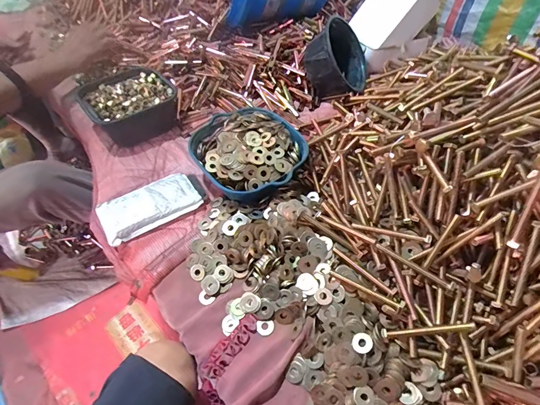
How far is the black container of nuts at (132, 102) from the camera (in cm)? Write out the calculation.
Edges: (91, 120), (176, 89)
Real size ≈ 19.0 cm
Size in pixels = √((176 - 91)² + (120 - 89)²) = 90 px
Focal length ≈ 330 px
Distance = focal length × real size / size in pixels = 330 × 19.0 / 90 = 69.7 cm
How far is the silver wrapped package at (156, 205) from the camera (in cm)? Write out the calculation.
Edges: (102, 229), (195, 186)
Real size ≈ 17.9 cm
Size in pixels = √((195 - 102)² + (229 - 186)²) = 102 px
Distance = focal length × real size / size in pixels = 330 × 17.9 / 102 = 57.9 cm
